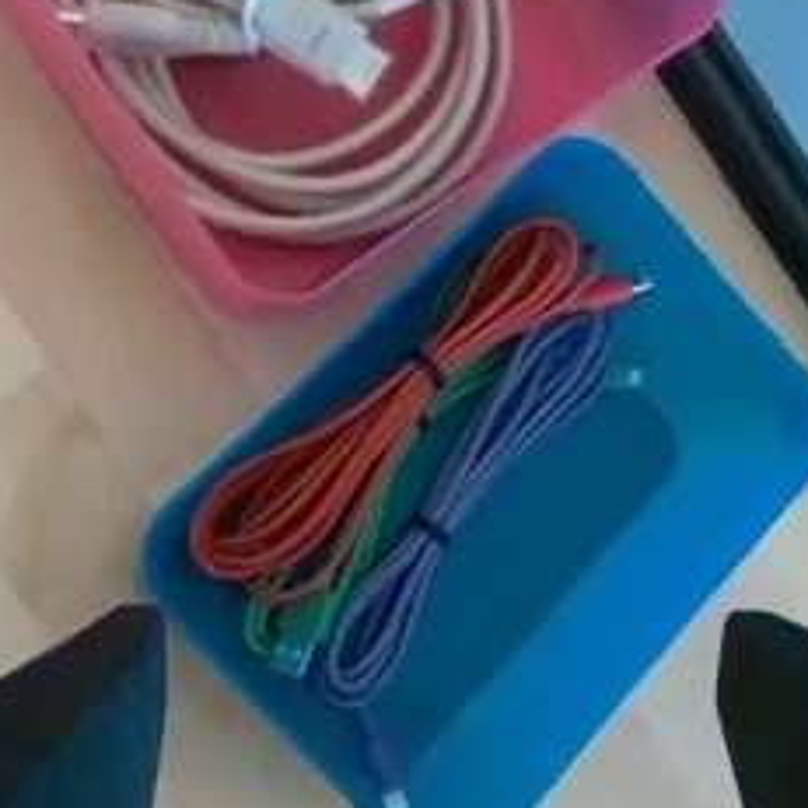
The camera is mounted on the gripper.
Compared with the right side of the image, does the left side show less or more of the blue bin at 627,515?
less
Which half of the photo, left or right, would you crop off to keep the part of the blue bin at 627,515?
left
